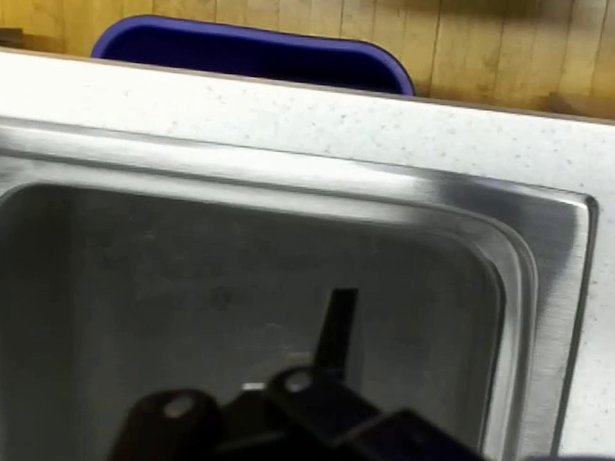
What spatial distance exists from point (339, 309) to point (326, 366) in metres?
0.02

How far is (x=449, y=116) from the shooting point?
403 millimetres

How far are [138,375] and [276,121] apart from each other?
1.053 ft

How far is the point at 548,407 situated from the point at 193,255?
1.051 ft

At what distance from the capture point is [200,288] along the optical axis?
605 mm

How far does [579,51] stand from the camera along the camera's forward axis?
1.15 meters

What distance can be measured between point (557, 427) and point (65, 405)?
43.4 centimetres

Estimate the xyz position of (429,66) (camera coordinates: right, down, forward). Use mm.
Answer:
(223, -299, 1225)

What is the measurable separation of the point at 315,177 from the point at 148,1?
3.374ft

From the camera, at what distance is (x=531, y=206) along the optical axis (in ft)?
1.30

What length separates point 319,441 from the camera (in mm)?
101

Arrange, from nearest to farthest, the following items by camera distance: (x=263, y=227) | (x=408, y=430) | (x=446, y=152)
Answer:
(x=408, y=430) < (x=446, y=152) < (x=263, y=227)

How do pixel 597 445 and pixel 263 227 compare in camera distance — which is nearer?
pixel 597 445

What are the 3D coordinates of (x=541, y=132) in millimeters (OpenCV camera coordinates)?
(140, -59, 393)

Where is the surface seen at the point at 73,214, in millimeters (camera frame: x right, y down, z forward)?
(-192, -13, 608)

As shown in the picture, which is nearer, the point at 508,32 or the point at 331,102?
the point at 331,102

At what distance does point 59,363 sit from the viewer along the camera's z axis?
2.077 feet

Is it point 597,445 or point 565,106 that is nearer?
point 597,445

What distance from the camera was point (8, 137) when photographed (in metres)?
0.47

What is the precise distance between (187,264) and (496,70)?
803mm

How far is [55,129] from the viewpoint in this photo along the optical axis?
0.46m

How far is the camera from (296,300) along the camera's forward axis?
58.8 cm

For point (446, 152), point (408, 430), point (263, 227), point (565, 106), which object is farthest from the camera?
point (565, 106)
